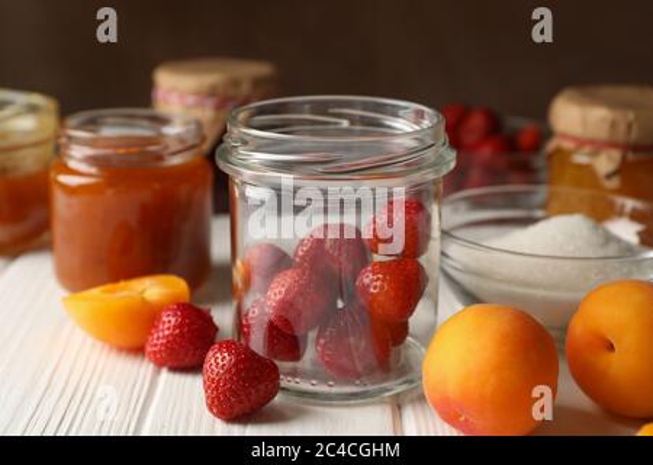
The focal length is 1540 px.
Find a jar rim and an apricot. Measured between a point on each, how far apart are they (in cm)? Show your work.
Jar rim: pixel (335, 138), depth ~ 54.2 cm
Apricot: pixel (491, 371), depth ~ 51.8 cm
Gap across the image ~ 9.5 cm
Depth gap = 54.2 - 51.8 = 2.4 cm
Total distance = sqrt(gap across the image**2 + depth gap**2) = sqrt(9.5**2 + 2.4**2) = 9.8 cm
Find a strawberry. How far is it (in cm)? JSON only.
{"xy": [238, 379], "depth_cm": 53.9}
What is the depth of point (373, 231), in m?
0.555
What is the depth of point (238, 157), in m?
0.563
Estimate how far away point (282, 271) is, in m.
0.562
